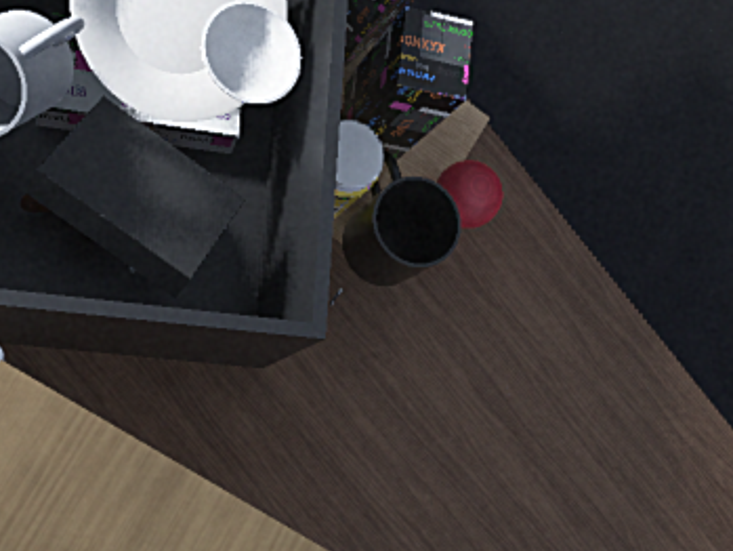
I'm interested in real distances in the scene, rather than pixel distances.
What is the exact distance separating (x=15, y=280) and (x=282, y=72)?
30.0cm

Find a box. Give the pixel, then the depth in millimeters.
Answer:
(135,196), 783 millimeters

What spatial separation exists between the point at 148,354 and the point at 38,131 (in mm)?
227

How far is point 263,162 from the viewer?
1001mm

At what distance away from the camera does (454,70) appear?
34.67 inches

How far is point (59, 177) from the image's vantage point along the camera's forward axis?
2.488ft

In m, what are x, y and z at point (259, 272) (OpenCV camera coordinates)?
(-0.101, -0.003, 0.980)

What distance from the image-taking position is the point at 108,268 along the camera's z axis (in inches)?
36.92

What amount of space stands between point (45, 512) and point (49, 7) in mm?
596

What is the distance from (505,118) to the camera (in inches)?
62.38

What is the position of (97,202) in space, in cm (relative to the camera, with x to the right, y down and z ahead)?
(-19.8, -5.3, 76.4)

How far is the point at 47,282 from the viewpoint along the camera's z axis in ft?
3.016

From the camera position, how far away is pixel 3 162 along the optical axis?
92.7 centimetres

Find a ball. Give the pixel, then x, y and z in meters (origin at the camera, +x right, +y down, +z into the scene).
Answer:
(473,192), at (0.101, -0.078, 0.993)

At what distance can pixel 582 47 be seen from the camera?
134.9cm
